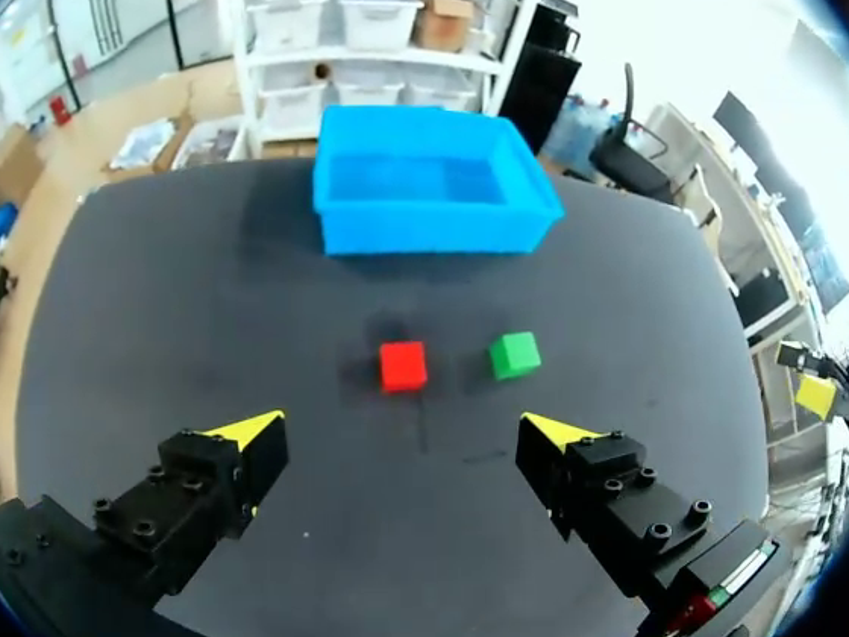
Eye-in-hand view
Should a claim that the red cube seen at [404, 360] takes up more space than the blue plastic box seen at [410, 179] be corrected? yes
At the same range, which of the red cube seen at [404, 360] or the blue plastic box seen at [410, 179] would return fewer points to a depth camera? the red cube
